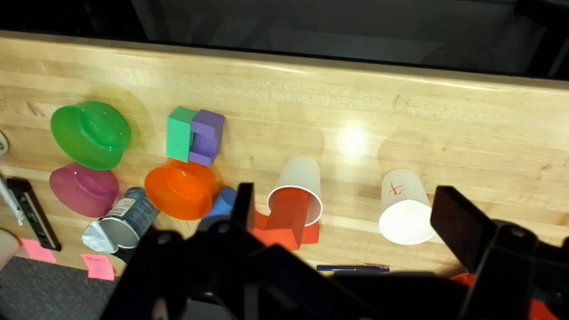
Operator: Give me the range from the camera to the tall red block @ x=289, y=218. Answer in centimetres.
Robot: ~40 cm.
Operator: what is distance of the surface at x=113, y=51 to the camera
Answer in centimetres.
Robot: ~47 cm.
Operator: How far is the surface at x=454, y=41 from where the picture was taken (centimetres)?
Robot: ~132 cm.
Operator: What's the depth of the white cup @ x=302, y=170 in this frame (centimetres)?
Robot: ~48 cm.
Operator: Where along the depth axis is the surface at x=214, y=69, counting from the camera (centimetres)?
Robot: ~46 cm.
